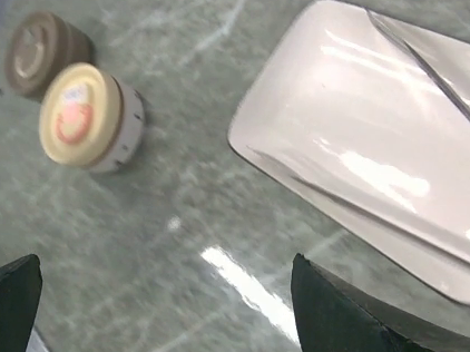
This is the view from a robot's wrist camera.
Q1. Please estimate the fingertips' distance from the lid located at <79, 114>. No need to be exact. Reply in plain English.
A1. 0.37 metres, roughly.

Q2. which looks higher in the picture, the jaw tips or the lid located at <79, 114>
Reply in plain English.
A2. In the picture, the lid located at <79, 114> appears higher than the jaw tips.

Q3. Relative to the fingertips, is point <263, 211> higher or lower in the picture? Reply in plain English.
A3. Point <263, 211> is higher in the picture.

